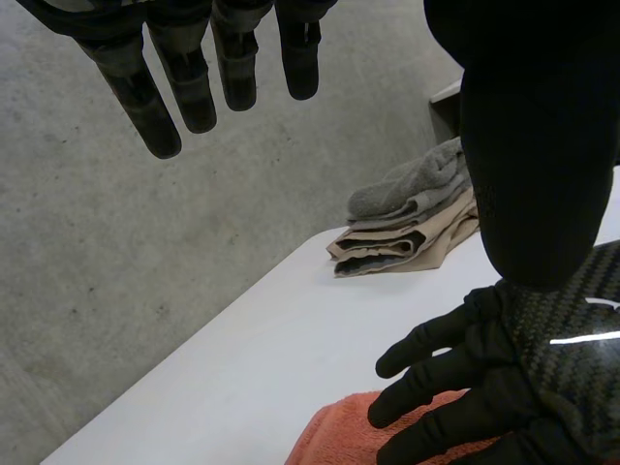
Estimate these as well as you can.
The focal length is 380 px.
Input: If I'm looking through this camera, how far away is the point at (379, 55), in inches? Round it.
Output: Depth: 54 in.
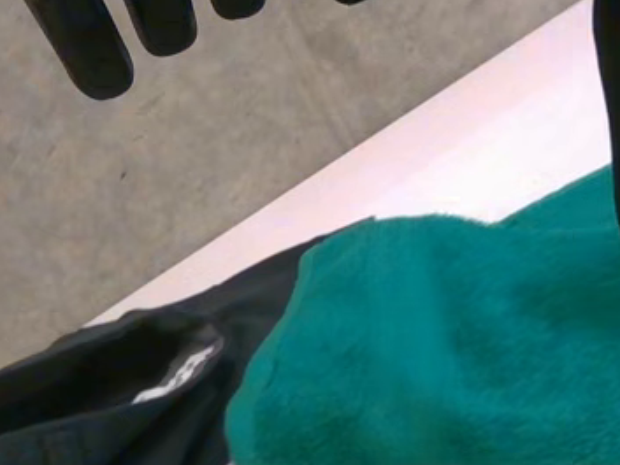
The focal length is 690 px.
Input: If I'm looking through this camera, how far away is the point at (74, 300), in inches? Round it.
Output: Depth: 26 in.
